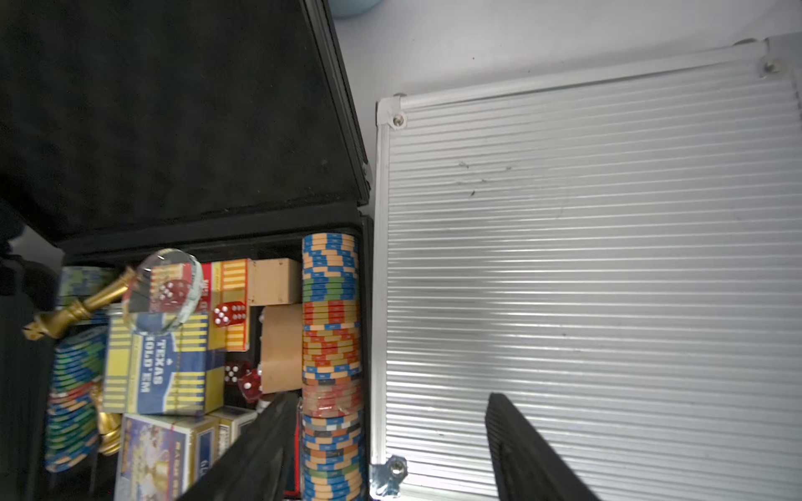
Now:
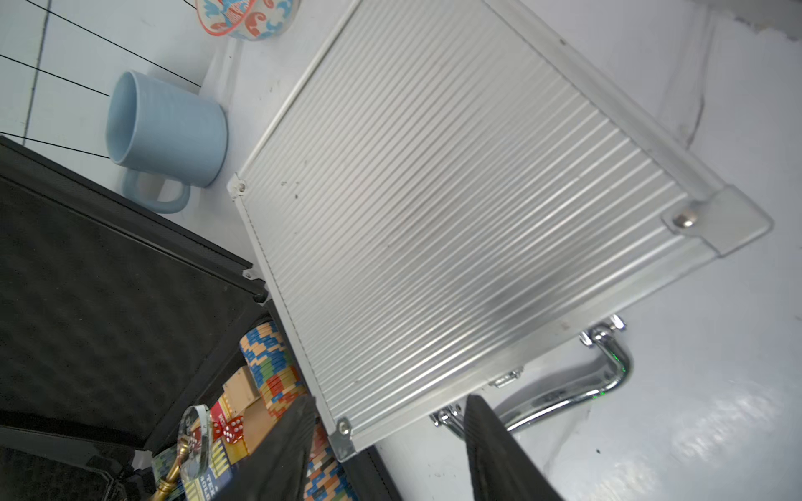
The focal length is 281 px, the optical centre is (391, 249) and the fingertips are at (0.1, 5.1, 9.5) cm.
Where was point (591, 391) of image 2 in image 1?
out of view
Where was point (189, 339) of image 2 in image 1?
[228, 176]
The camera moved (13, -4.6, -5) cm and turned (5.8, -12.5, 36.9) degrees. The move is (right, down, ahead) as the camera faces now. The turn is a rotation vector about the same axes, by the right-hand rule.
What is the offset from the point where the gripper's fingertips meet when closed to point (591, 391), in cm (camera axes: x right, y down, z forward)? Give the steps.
Same point in image 1: out of view, so can't triangulate
Depth by eye ≈ 15.4 cm
Right of the camera ≈ 11.0 cm
Down from the camera ≈ 7.3 cm
Offset = (right, down, depth) − fingertips = (11.0, 7.3, 15.4) − (0.1, 5.1, 9.5) = (10.9, 2.2, 5.9) cm
Between the fingers? no
